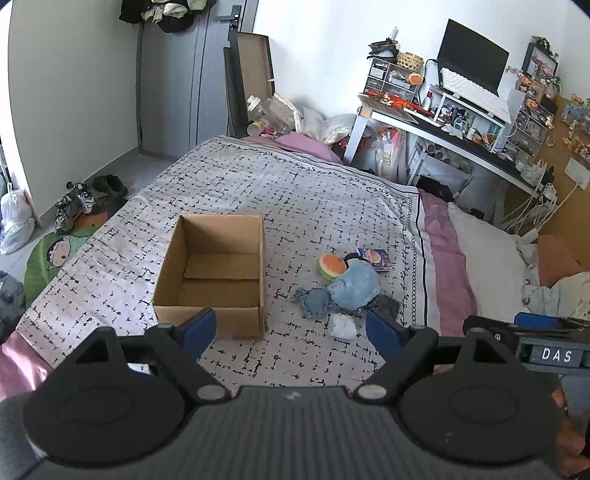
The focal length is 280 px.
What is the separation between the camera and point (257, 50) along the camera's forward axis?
3.324ft

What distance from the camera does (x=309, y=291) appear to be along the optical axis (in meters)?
0.472

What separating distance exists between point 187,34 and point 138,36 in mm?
376

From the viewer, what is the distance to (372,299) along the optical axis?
0.463 metres

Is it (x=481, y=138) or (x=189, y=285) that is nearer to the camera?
(x=189, y=285)

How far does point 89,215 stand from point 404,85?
1.613m

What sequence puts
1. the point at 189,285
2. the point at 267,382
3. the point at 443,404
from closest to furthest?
the point at 443,404 < the point at 267,382 < the point at 189,285

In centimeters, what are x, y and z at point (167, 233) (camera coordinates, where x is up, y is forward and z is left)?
(2.8, 54.7, 26.9)

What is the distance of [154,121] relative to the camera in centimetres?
148.9

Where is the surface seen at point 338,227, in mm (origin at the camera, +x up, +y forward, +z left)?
(45, 635, -107)

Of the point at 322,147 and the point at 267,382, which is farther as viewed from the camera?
the point at 322,147

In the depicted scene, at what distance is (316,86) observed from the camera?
1.169 metres

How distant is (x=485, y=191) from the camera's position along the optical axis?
3.891 feet

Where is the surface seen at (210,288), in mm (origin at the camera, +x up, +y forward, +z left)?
(-72, 459, 142)

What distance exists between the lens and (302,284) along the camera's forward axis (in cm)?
49.8

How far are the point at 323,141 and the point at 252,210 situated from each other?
0.571 meters

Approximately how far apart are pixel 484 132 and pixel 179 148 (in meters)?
1.762

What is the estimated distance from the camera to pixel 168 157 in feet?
5.337

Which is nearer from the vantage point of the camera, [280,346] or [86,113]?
[280,346]

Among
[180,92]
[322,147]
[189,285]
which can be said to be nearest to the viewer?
[189,285]

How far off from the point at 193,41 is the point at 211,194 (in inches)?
44.73

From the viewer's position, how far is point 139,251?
1.626 feet

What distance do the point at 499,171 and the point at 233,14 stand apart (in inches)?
54.80
